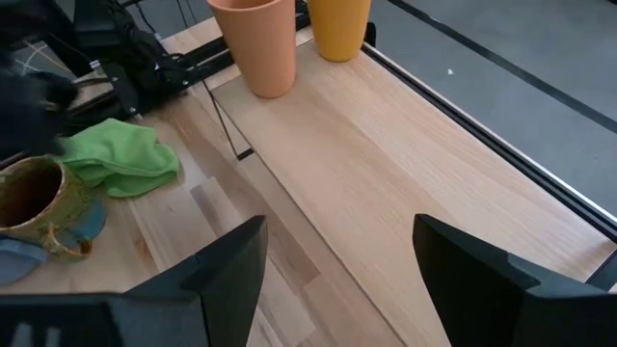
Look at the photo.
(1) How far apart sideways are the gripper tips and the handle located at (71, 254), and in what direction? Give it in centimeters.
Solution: It comes to 31.6 centimeters to the left.
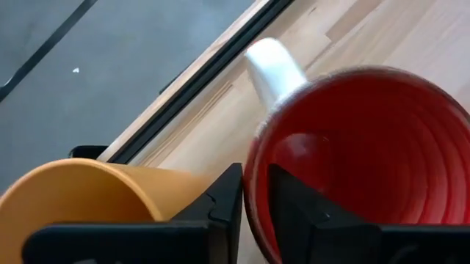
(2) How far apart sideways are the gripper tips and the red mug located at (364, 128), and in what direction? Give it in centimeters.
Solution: It comes to 6.5 centimeters to the right.
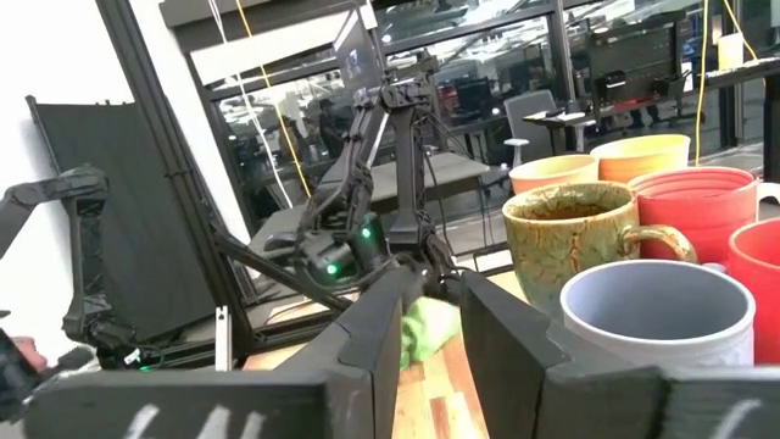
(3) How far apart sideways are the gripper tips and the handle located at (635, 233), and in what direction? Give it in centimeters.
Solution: It comes to 15.4 centimeters to the right.
